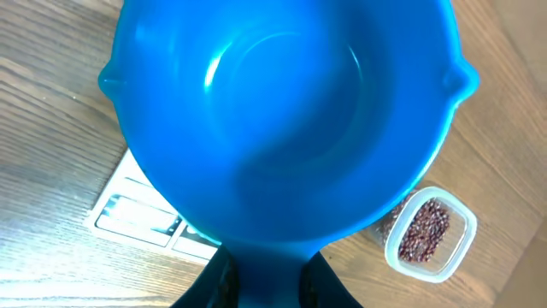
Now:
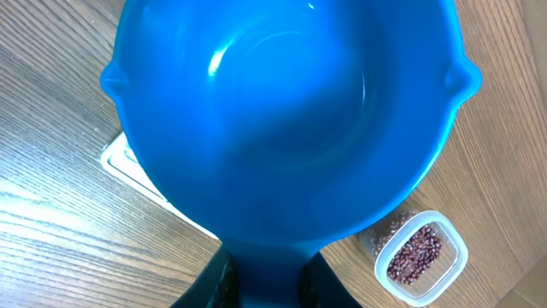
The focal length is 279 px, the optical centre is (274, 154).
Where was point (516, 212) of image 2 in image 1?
[518, 161]
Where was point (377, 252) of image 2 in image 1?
[385, 240]
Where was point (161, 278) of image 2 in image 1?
out of view
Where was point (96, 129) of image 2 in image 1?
[75, 197]
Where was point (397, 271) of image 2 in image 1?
[409, 253]
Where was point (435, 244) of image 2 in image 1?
[442, 216]
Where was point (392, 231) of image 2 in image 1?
[394, 216]
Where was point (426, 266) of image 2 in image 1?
[438, 239]
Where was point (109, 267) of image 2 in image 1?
out of view
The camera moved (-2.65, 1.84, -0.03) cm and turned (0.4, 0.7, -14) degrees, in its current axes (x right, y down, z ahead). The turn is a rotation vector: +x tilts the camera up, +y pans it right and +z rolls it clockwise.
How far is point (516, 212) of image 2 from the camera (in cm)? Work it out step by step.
Match in image 1: (518, 161)
Lens distortion: small
Without the rotation = (518, 161) rotated by (-0.4, -0.7, 14) degrees = (503, 221)
Shift in x = 503 - 516 = -13 px
Pixels from centre = 503 - 274 = 229 px
Depth = (focal length · move right - pixels from centre · move ahead) / shift = (279 · (-2.65) - 229 · (-0.03)) / (-13) = (-739.35 - (-6.87)) / (-13) = -732.48 / (-13) = 56.3 cm
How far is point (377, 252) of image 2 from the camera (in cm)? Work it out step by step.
Match in image 1: (385, 240)
Lens distortion: small
Without the rotation = (385, 240) rotated by (-0.4, -0.7, 14) degrees = (357, 266)
Shift in x = 357 - 377 = -20 px
Pixels from centre = 357 - 274 = 83 px
Depth = (focal length · move right - pixels from centre · move ahead) / shift = (279 · (-2.65) - 83 · (-0.03)) / (-20) = (-739.35 - (-2.49)) / (-20) = -736.86 / (-20) = 36.8 cm
